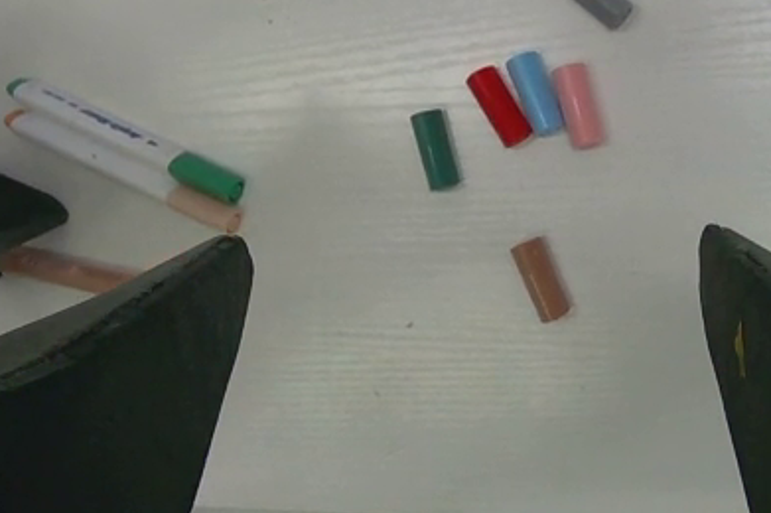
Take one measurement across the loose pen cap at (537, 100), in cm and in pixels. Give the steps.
Physical size ≈ 3.2 cm
Edge pixels: (522, 51), (547, 134)
Apparent size = √((547 − 522)² + (134 − 51)²) = 87 px
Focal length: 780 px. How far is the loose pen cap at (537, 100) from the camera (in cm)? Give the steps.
Distance from the camera = focal length × physical size / apparent size = 780 × 3.2 / 87 = 28.7 cm
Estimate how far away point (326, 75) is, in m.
0.317
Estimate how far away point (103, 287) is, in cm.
34.2
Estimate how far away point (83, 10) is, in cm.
34.5
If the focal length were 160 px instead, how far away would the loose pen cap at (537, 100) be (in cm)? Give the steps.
Distance from the camera = focal length × physical size / apparent size = 160 × 3.2 / 87 = 5.9 cm
